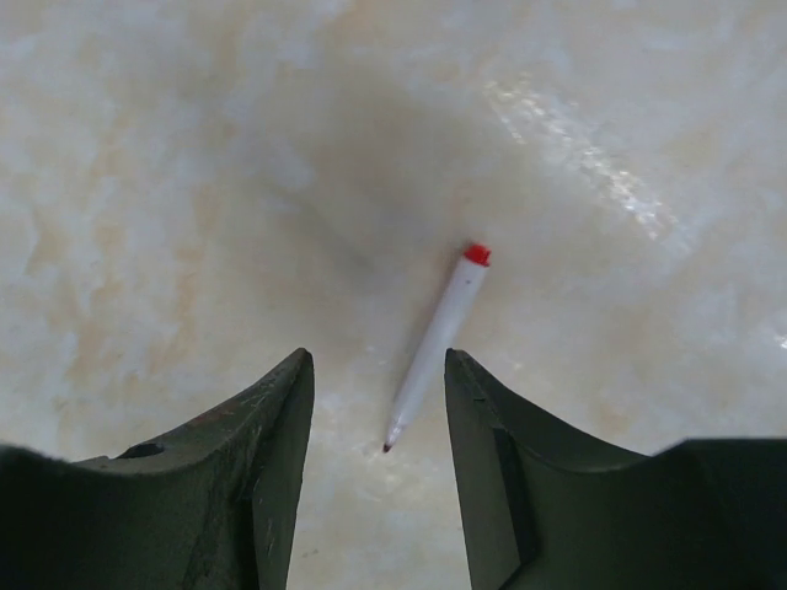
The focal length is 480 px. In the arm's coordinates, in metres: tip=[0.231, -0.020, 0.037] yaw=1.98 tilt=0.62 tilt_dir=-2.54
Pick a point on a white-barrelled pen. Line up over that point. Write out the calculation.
White-barrelled pen: at (471, 269)
Spot straight below the gripper: (393, 333)
Error right in the picture ~ 0.027 m
Error up in the picture ~ 0.024 m
Picture right, in the arm's axes = (cos(yaw), sin(yaw)) = (cos(1.98), sin(1.98)) = (-0.398, 0.917)
Picture up, in the arm's axes = (-sin(yaw), cos(yaw)) = (-0.917, -0.398)
Move = error right * picture right + error up * picture up = 0.027 * (-0.398, 0.917) + 0.024 * (-0.917, -0.398) = (-0.033, 0.015) m
Target = tip + move = (0.231, -0.020) + (-0.033, 0.015) = (0.198, -0.005) m
Distance to move = sqrt((-0.033)**2 + 0.015**2) = 0.036 m
Lined up already (within 0.02 m)? 0.036 >= 0.02, so no
